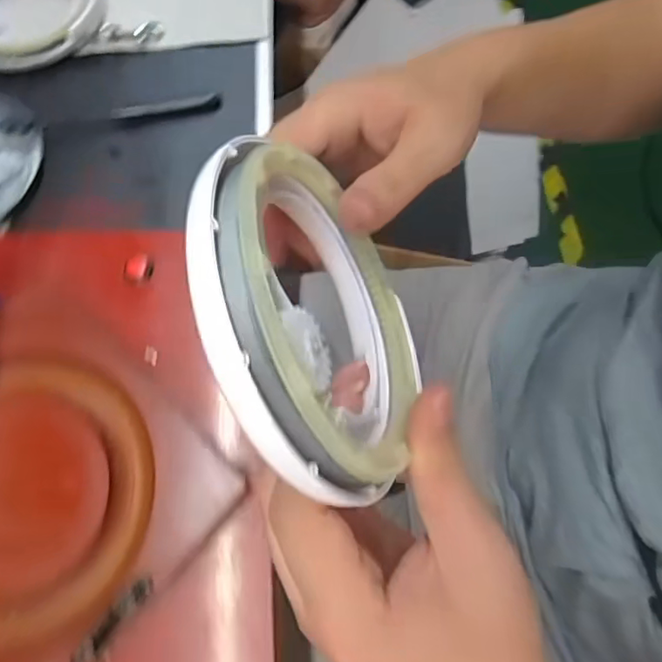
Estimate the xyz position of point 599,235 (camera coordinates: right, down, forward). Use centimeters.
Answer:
(57.0, -21.6, 123.8)

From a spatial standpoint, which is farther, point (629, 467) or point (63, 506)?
point (629, 467)

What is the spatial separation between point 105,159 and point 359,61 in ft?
2.368

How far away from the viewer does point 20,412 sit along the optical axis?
277 mm

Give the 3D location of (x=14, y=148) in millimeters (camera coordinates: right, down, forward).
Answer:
(-249, -142, 392)

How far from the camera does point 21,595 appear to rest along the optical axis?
0.257 meters

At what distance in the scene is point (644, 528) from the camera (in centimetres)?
35.9

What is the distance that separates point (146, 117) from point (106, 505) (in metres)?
0.288

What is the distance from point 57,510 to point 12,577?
0.031m

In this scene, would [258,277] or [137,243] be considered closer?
[258,277]

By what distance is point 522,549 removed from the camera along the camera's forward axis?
0.454 m

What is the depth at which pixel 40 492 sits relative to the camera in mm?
268

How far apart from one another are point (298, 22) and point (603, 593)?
106.3 cm

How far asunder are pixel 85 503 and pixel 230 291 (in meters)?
0.174

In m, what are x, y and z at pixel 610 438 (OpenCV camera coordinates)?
(0.171, 0.062, 0.381)

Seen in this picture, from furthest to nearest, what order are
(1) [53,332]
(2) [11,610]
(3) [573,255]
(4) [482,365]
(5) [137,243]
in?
(3) [573,255], (4) [482,365], (5) [137,243], (1) [53,332], (2) [11,610]

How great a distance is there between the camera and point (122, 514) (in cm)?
27.2

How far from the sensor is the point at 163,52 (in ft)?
1.427

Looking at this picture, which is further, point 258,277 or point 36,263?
point 36,263

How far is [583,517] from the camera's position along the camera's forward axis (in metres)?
0.404

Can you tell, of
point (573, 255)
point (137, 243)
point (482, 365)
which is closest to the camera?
point (137, 243)

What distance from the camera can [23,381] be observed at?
28.1 centimetres

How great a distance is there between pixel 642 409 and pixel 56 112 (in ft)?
1.522
